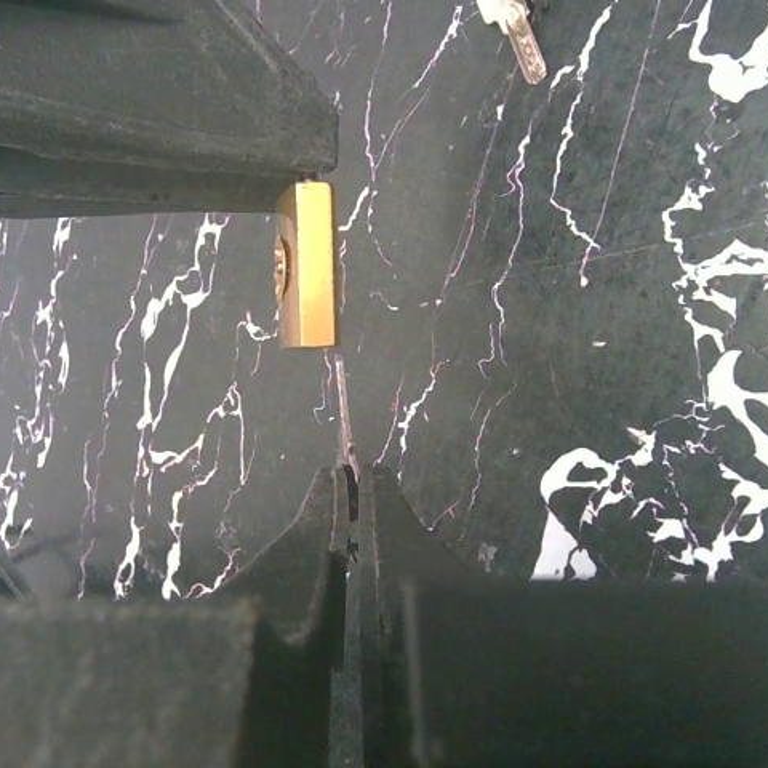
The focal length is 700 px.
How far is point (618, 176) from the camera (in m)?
0.182
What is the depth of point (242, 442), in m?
0.281
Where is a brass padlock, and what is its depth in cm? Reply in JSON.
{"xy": [303, 248], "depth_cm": 13.0}
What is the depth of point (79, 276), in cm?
37.2
